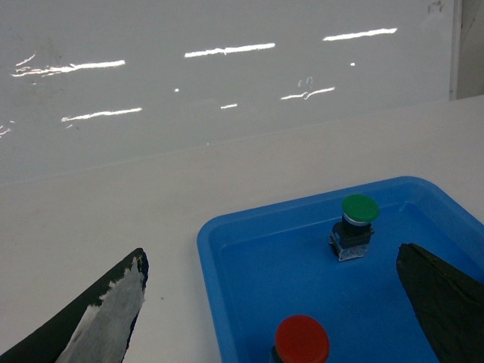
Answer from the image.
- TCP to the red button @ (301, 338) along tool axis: 55 millimeters
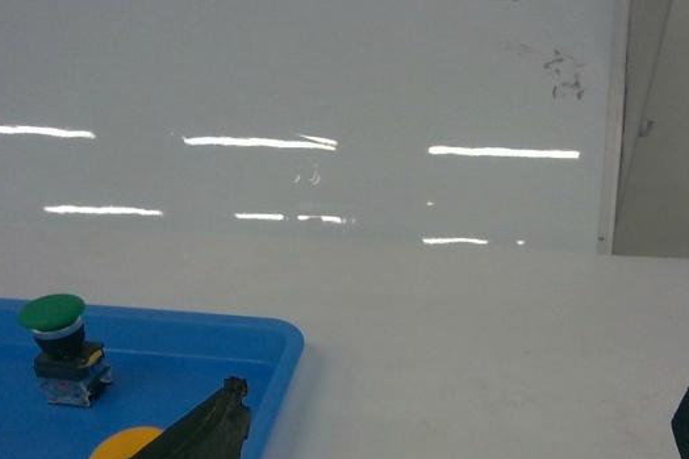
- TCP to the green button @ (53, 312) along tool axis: 206 millimeters
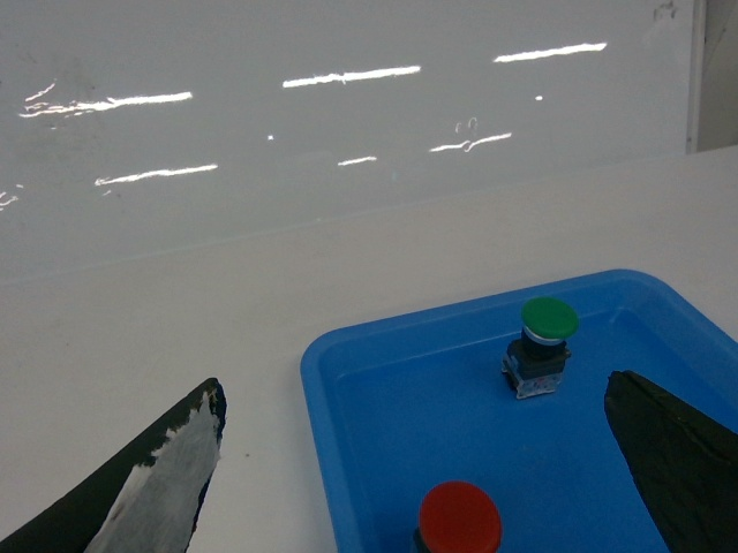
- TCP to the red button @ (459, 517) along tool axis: 54 millimeters
